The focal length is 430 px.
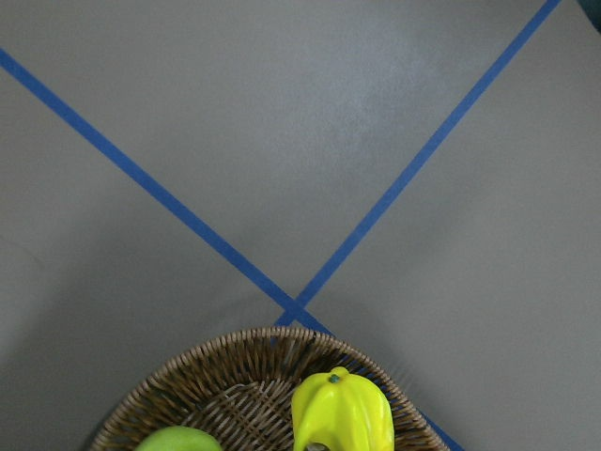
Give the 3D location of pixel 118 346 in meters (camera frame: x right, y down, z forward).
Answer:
(-0.132, 0.088, 0.313)

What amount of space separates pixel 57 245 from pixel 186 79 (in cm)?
16.0

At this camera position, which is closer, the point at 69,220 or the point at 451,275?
the point at 69,220

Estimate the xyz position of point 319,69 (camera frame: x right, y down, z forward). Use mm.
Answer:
(16, -133, 373)

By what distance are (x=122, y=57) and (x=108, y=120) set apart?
5.3 centimetres

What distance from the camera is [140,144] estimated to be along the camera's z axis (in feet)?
1.10

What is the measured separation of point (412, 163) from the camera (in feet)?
1.25

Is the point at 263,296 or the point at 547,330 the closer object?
the point at 263,296

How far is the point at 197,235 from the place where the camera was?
33.4cm

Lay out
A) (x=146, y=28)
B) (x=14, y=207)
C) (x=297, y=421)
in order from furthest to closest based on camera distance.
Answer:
(x=146, y=28)
(x=14, y=207)
(x=297, y=421)

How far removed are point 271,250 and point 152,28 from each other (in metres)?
0.20

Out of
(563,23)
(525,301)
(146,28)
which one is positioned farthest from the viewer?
(563,23)

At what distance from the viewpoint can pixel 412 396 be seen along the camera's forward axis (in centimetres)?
35.4

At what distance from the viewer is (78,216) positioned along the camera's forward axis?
31.8 cm

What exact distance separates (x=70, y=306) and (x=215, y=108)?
0.605ft

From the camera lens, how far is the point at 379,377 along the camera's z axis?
312 millimetres

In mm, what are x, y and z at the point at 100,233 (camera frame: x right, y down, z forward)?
(-148, 7, 320)

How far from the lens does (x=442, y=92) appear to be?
39.5 centimetres

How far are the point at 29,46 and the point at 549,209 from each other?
1.511 feet

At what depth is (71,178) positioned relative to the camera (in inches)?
12.63

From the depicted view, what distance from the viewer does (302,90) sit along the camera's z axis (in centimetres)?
36.7

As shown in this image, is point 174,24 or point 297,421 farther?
point 174,24

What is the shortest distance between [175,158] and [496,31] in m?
0.33
